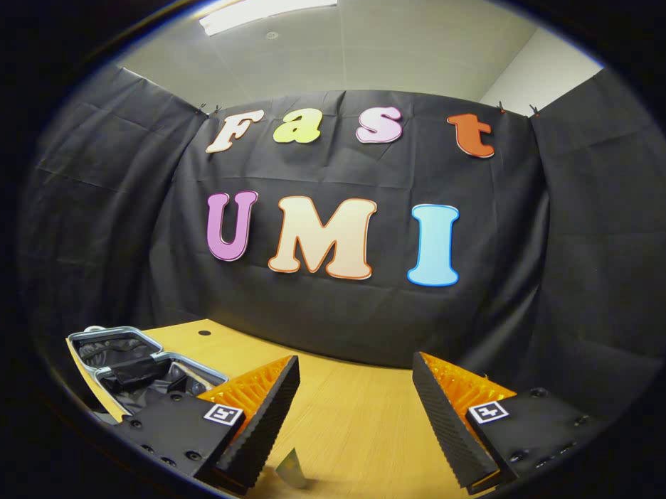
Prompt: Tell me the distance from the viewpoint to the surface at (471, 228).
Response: 69.2 centimeters.

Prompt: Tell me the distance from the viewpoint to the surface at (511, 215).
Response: 64.6 centimeters.

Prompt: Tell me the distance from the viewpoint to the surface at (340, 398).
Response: 50.7 centimeters.

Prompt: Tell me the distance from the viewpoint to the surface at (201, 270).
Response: 92.1 centimeters.

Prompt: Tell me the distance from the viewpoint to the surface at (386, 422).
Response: 39.5 centimeters.

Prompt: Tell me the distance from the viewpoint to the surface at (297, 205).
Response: 85.2 centimeters.

